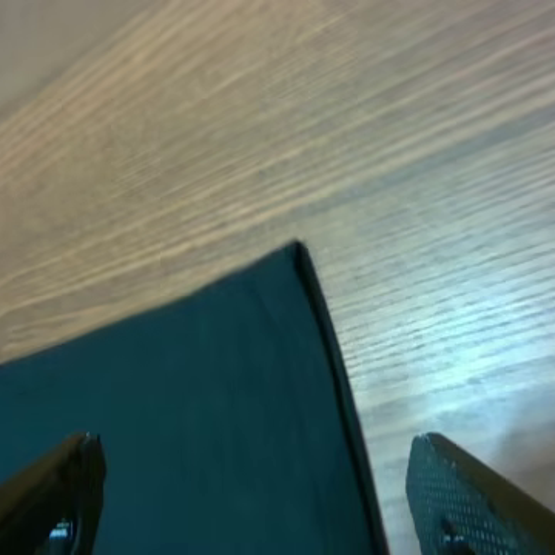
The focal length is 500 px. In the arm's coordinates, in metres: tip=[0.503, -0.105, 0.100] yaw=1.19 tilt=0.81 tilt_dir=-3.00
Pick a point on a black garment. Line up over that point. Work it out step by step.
Black garment: pixel (205, 384)
Going straight down, the gripper lands at: (384, 433)
Offset right in the picture ≈ -0.080 m
Offset up in the picture ≈ 0.019 m
Picture right, in the arm's axes = (cos(yaw), sin(yaw)) = (cos(1.19), sin(1.19)) = (0.372, 0.928)
Picture up, in the arm's axes = (-sin(yaw), cos(yaw)) = (-0.928, 0.372)
Move = offset right × picture right + offset up × picture up = -0.080 × (0.372, 0.928) + 0.019 × (-0.928, 0.372) = (-0.047, -0.067) m
New position = tip + move = (0.503, -0.105) + (-0.047, -0.067) = (0.456, -0.172) m
Distance to move = √((-0.047)² + (-0.067)²) = 0.082 m
Lined up before the move (within 0.02 m)? 0.082 ≥ 0.02, so no
